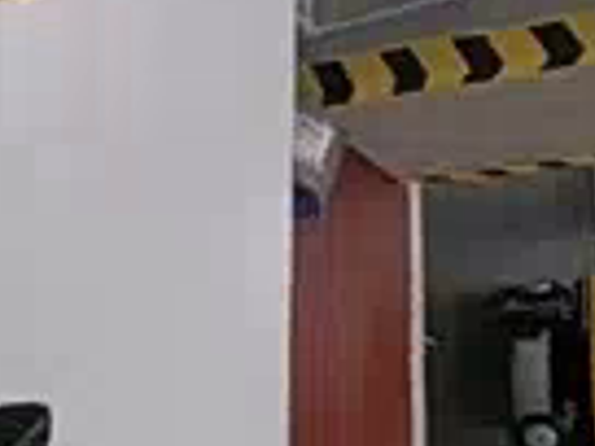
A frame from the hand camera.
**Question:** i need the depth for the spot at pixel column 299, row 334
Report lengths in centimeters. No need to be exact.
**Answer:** 246 cm.

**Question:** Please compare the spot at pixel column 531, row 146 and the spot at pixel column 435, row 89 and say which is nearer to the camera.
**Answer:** The spot at pixel column 435, row 89.

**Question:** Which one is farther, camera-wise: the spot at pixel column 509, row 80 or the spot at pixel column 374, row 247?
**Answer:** The spot at pixel column 374, row 247.

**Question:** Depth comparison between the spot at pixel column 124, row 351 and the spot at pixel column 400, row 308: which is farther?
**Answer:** The spot at pixel column 400, row 308.

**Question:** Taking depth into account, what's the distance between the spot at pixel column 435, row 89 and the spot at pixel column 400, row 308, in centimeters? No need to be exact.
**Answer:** 101 cm.

